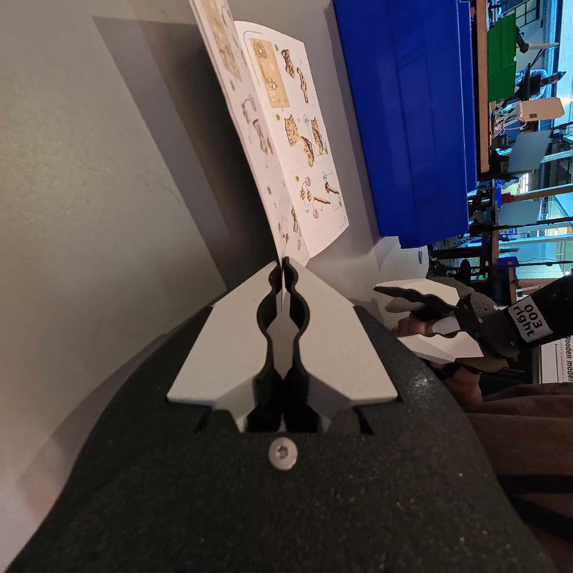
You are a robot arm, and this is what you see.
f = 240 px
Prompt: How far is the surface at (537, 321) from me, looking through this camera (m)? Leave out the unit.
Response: 0.234

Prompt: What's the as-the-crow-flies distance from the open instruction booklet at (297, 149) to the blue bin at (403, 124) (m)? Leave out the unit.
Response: 0.149

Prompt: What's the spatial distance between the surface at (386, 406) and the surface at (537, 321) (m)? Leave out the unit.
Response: 0.277

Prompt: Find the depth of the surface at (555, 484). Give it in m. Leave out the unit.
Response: 0.239

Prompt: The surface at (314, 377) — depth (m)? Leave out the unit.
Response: 0.069

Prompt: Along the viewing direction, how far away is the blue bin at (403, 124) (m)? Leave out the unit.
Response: 0.262

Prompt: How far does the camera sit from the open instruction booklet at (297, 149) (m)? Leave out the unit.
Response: 0.199

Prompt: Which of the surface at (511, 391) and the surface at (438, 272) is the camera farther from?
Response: surface at (438, 272)

